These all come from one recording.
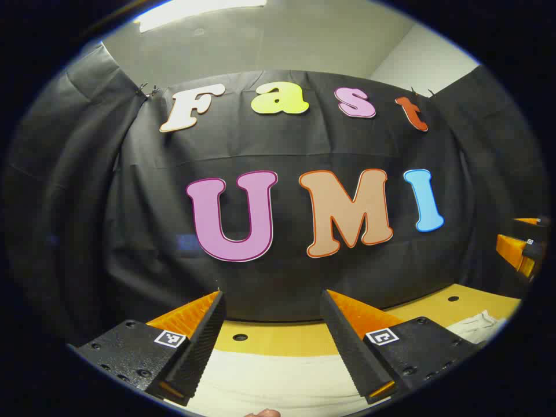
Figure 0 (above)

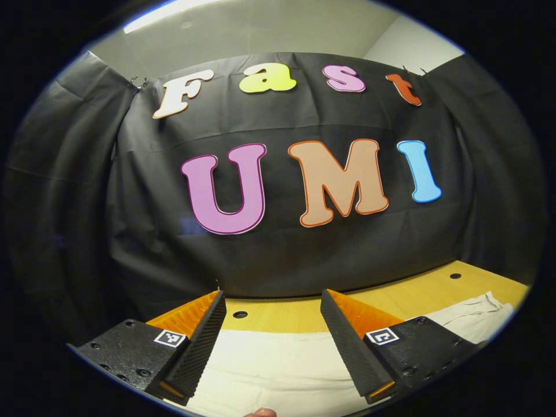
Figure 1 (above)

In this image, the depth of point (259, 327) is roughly 47 centimetres.
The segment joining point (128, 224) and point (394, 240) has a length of 107 centimetres.
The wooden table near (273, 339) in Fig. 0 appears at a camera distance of 49 centimetres.
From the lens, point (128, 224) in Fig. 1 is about 59 centimetres away.
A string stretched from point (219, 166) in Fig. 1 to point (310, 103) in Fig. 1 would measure 42 centimetres.
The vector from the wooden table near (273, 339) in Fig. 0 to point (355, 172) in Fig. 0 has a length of 72 centimetres.
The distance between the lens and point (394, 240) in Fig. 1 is 60 centimetres.
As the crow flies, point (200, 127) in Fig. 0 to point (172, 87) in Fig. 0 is 41 centimetres.
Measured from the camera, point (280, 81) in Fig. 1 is 57 centimetres away.
